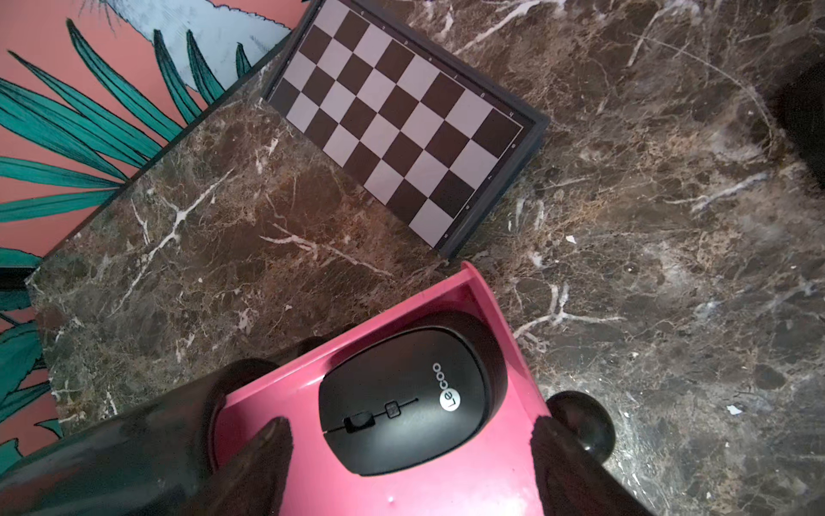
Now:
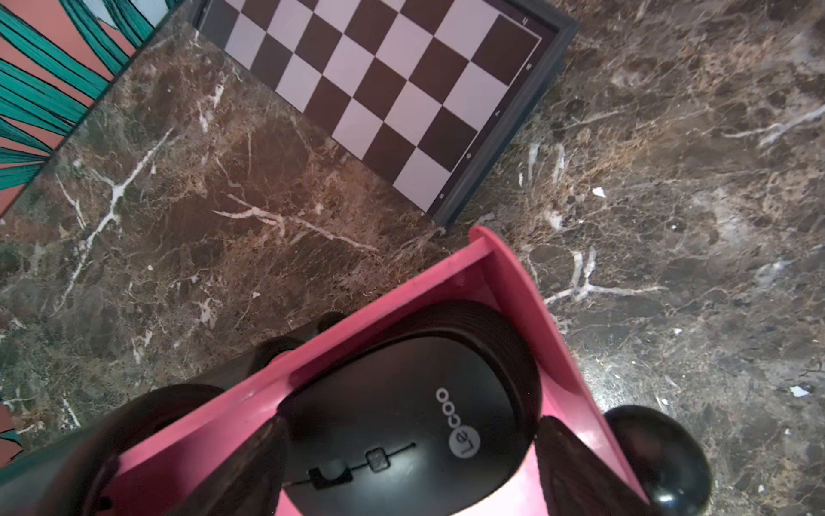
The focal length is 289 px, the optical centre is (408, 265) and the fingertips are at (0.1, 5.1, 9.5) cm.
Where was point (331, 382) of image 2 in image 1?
[361, 358]
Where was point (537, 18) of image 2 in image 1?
[520, 113]
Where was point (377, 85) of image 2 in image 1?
[400, 151]
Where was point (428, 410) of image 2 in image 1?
[427, 377]
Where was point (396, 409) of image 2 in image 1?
[404, 379]
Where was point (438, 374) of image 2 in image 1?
[434, 354]
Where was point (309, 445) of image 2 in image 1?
[344, 401]
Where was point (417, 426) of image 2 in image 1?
[419, 387]
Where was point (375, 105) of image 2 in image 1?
[398, 165]
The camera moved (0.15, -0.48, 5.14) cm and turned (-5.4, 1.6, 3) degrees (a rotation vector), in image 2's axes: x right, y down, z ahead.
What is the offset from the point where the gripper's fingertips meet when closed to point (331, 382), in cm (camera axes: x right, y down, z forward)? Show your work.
Match in image 1: (361, 358)
Lens distortion: small
Corrected for the turn = (361, 358) rotated by (5.4, -1.6, -3) degrees = (358, 332)
Disparity in y = 332 - 382 = -50 px
Pixels from centre = 332 - 265 = 67 px
Depth = (focal length * move down - pixels from centre * move ahead) / disparity = (289 * (-0.48) - 67 * 5.14) / (-50) = (-138.72 - 344.38) / (-50) = -483.1 / (-50) = 9.7 cm
Right of the camera: about -2.6 cm
Down from the camera: about 3.6 cm
Offset = (right, down, depth) - fingertips = (-2.6, 3.6, 9.7) - (0.1, 5.1, 9.5) = (-2.7, -1.5, 0.2) cm
Between the fingers? maybe
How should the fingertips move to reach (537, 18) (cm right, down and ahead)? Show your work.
Match in image 1: (520, 113)
Lens distortion: small
Corrected for the turn = (520, 113) rotated by (5.4, -1.6, -3) degrees = (508, 72)
Disparity in y = 72 - 18 = 54 px
Pixels from centre = 72 - 265 = -193 px
Depth = (focal length * move down - pixels from centre * move ahead) / disparity = (289 * (-0.48) - (-193) * 5.14) / 54 = (-138.72 - (-992.02)) / 54 = 853.3 / 54 = 15.8 cm
Right of the camera: about 7.1 cm
Down from the camera: about -12.6 cm
Offset = (right, down, depth) - fingertips = (7.1, -12.6, 15.8) - (0.1, 5.1, 9.5) = (7.0, -17.7, 6.3) cm
Between the fingers? no
